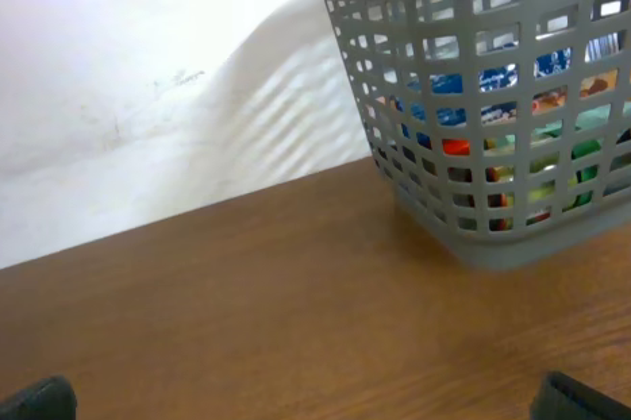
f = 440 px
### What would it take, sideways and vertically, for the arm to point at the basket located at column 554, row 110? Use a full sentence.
The end effector points straight at the basket after shifting 14.9cm to the right and 2.7cm up.

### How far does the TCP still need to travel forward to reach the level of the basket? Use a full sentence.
The fingertips would come level with the basket after a forward move of 21.4cm.

